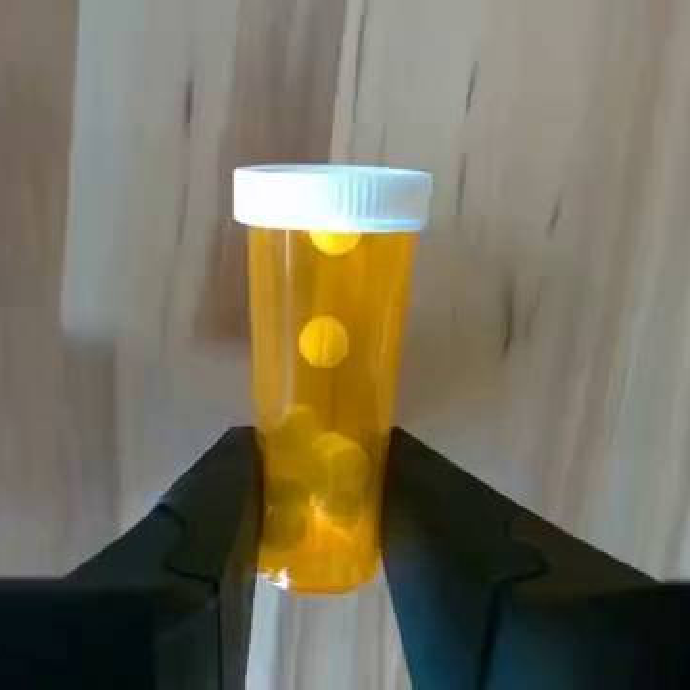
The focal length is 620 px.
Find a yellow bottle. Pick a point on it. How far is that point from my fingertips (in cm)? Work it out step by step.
Where the fingertips would meet: pixel (328, 458), depth ≈ 11.0 cm
Yellow bottle: pixel (336, 217), depth ≈ 8.2 cm
Ahead = object depth - fingertip depth = 8.2 - 11.0 = -2.8 cm
Right of the fingertips ≈ -0.1 cm
Down from the fingertips ≈ -3.7 cm
Distance = sqrt(ahead^2 + right^2 + down^2) = sqrt((-2.8)^2 + (-0.1)^2 + (-3.7)^2) = 4.6 cm
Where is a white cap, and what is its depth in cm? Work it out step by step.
Pixel: (290, 198)
Opposite edges: (234, 198), (430, 198)
Size in pixels = 430 - 234 = 196 px
Real size ≈ 2.8 cm
Distance = focal length * real size / size in pixels = 620 * 2.8 / 196 = 8.9 cm
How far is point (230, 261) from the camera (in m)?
0.115
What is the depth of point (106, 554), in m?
0.063
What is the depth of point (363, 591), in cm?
12.8
